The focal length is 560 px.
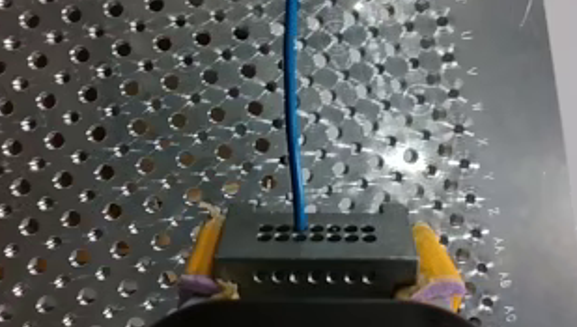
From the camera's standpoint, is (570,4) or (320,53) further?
(570,4)

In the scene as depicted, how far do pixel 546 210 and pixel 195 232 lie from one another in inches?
7.80

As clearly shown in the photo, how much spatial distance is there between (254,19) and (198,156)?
0.252 ft

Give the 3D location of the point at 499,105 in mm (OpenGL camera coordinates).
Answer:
(119, 33, -312)

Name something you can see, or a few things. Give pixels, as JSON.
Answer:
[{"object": "blue cable", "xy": [290, 85]}, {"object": "rigid black connector", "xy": [314, 270]}]

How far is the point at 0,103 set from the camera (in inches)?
11.13

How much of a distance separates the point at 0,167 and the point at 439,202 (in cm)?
22.9

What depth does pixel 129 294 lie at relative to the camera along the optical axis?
11.54 inches

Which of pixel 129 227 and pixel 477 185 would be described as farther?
pixel 477 185

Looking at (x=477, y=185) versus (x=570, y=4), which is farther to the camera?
(x=570, y=4)

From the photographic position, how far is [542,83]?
0.315 m

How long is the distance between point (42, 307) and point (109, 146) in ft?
0.286

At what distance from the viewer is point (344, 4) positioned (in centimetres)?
29.9

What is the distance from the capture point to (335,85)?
0.300 metres

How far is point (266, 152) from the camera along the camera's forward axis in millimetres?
298

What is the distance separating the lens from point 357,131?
0.303 meters

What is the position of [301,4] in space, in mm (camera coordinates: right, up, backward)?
(7, 84, -296)

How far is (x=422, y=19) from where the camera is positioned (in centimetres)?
30.4
